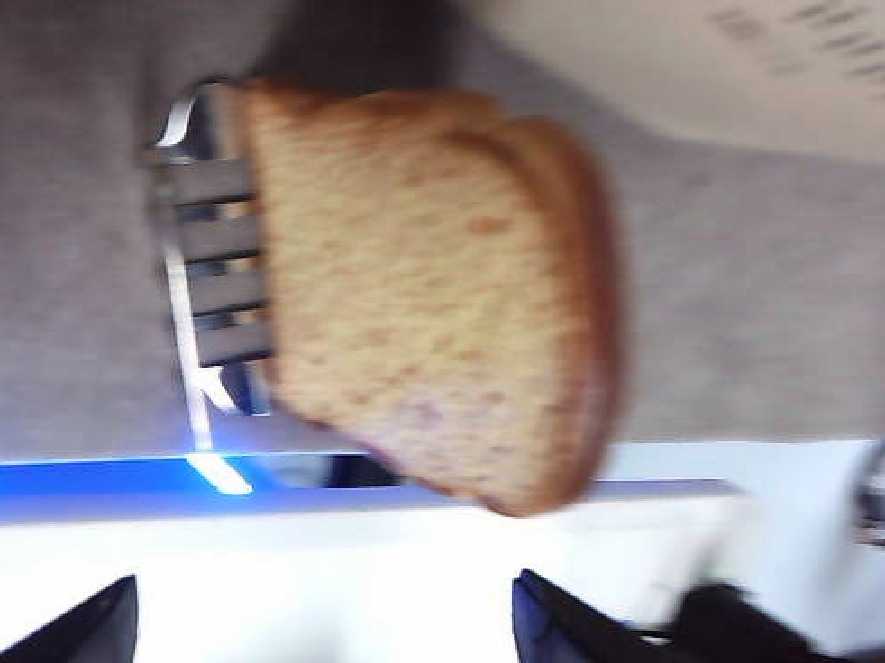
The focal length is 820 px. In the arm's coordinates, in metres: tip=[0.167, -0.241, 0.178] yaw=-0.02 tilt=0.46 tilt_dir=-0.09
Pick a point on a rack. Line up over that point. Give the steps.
Rack: pixel (209, 253)
Spot straight below the gripper: (98, 341)
Error right in the image: about 0.040 m
Error up in the image: about 0.026 m
Image right, in the arm's axes = (cos(yaw), sin(yaw)) = (cos(-0.02), sin(-0.02)) = (1.000, -0.020)
Image up, in the arm's axes = (-sin(yaw), cos(yaw)) = (0.020, 1.000)
Move = error right * image right + error up * image up = 0.040 * (1.000, -0.020) + 0.026 * (0.020, 1.000) = (0.041, 0.025) m
Goal = tip + move = (0.167, -0.241) + (0.041, 0.025) = (0.208, -0.216) m
Length of the move = sqrt(0.041^2 + 0.025^2) = 0.048 m
Lined up before the move (within 0.02 m)? 0.048 >= 0.02, so no
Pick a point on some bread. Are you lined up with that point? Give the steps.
Bread: pixel (440, 290)
Spot straight below the gripper: (98, 341)
Error right in the image: about 0.069 m
Error up in the image: about 0.028 m
Image right, in the arm's axes = (cos(yaw), sin(yaw)) = (cos(-0.02), sin(-0.02)) = (1.000, -0.020)
Image up, in the arm's axes = (-sin(yaw), cos(yaw)) = (0.020, 1.000)
Move = error right * image right + error up * image up = 0.069 * (1.000, -0.020) + 0.028 * (0.020, 1.000) = (0.070, 0.027) m
Goal = tip + move = (0.167, -0.241) + (0.070, 0.027) = (0.237, -0.214) m
Length of the move = sqrt(0.070^2 + 0.027^2) = 0.075 m
Lined up (within 0.02 m)? 0.075 >= 0.02, so no
